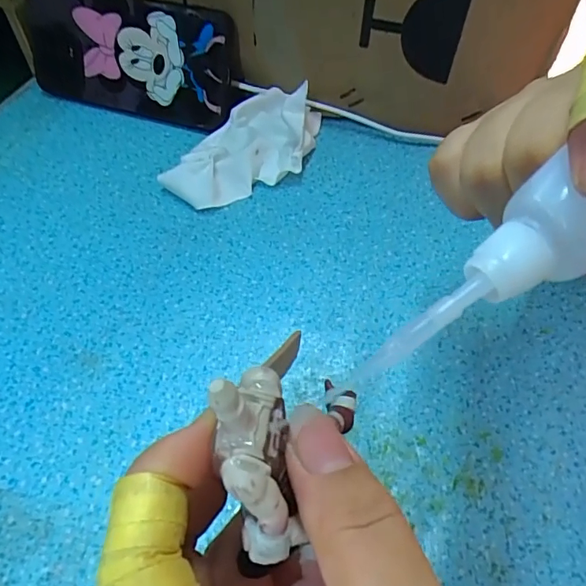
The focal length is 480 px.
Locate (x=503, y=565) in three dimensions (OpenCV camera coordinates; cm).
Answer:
(7.8, 10.1, 17.8)

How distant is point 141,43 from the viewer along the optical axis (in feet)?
1.05

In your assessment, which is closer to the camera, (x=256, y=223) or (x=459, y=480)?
(x=459, y=480)

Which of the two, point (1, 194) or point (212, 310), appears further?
point (1, 194)

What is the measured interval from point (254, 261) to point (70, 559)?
0.16m

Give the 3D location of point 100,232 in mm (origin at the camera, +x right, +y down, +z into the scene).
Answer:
(-111, -35, 279)

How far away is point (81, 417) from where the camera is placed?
21.1cm

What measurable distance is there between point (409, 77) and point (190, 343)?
0.698 feet

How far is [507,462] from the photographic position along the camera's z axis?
0.20m

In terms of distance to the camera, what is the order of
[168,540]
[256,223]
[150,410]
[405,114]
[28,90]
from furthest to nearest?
[28,90] > [405,114] > [256,223] > [150,410] > [168,540]

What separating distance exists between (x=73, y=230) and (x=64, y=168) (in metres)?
0.06

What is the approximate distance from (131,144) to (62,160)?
4.5 cm

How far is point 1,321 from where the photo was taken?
0.24 metres

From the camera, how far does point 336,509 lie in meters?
0.10

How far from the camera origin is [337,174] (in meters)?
0.31

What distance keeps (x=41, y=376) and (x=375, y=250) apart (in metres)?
0.18

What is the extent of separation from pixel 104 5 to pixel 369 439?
0.32 metres

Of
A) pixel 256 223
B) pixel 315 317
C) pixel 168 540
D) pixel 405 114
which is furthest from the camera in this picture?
pixel 405 114

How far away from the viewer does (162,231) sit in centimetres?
28.1

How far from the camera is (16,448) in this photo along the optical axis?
7.94 inches

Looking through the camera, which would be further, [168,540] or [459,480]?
[459,480]

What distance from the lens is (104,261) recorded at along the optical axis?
0.27 m

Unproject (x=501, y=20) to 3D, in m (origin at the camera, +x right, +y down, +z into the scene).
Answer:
(0.112, -0.147, 0.259)
